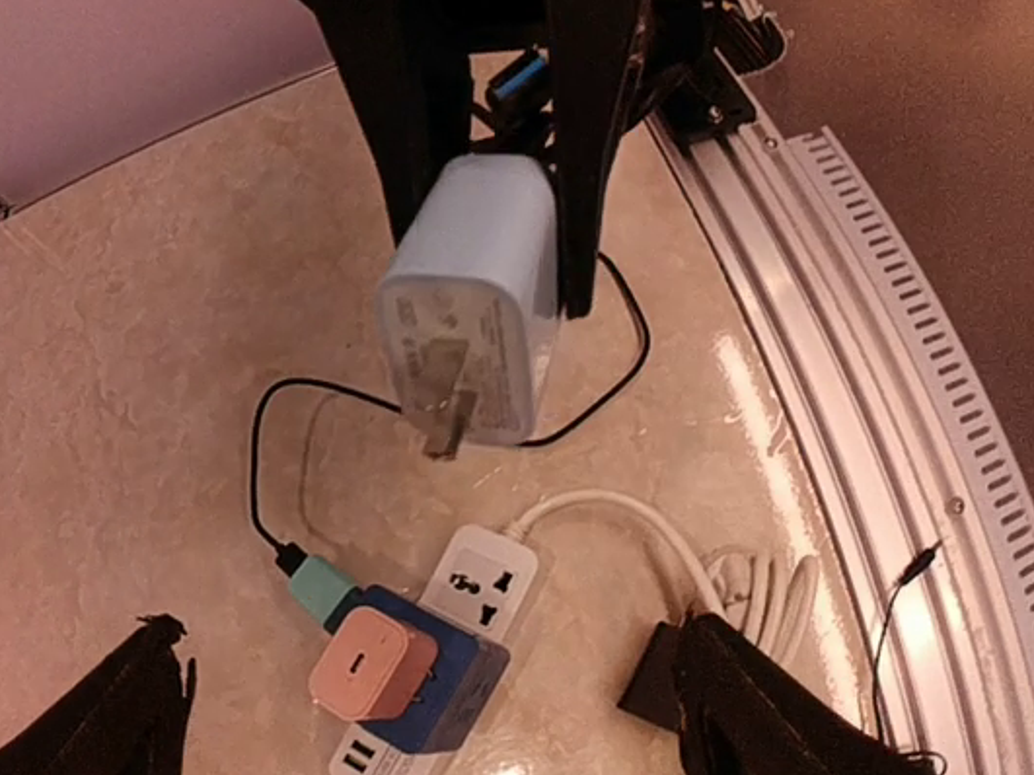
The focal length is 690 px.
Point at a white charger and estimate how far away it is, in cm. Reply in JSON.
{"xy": [470, 285], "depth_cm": 11.0}
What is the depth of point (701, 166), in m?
0.452
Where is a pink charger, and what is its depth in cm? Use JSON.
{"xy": [370, 670], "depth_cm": 22.8}
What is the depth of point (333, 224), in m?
0.528
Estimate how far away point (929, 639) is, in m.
0.263
